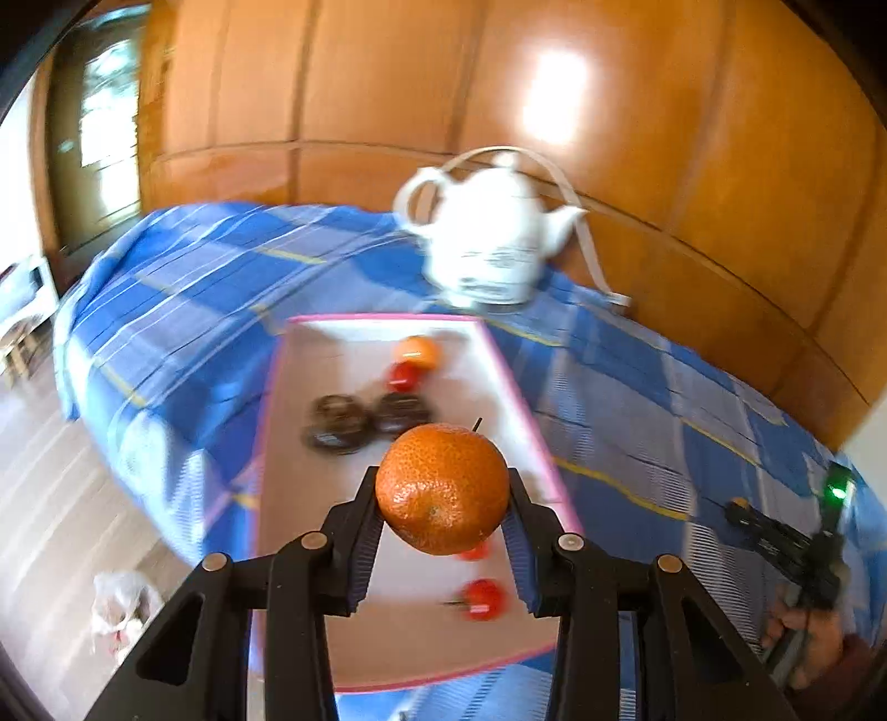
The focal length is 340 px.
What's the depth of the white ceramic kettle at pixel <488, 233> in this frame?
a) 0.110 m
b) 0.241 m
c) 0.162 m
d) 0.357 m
d) 0.357 m
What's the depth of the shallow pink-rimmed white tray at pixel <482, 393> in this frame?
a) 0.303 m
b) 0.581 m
a) 0.303 m
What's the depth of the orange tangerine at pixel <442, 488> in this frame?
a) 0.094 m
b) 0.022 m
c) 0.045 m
a) 0.094 m
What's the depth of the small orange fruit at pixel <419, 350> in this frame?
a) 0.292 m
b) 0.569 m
a) 0.292 m
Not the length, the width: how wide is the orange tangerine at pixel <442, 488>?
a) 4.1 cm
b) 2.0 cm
a) 4.1 cm
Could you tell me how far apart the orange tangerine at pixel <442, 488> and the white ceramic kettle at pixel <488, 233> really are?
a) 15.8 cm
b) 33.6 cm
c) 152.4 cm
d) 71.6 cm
b) 33.6 cm
